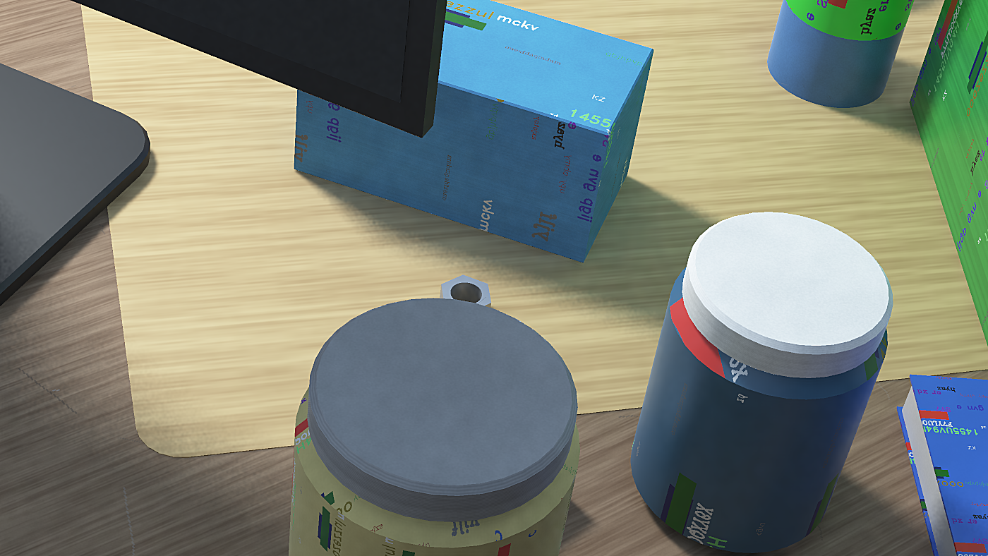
Question: What distance separates the box located at 499,130 from the camera, in millimeters? Roughly is fine. Return JSON.
Answer: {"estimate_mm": 702}

Question: Does the spot at pixel 93,188 sit beyond the 1000 mm mark from the camera? Return JSON.
Answer: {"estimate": false}

Question: What depth would a depth sensor at the camera report for the jar located at 434,437, in millimeters? Roughly is fine. Return JSON.
Answer: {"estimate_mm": 471}

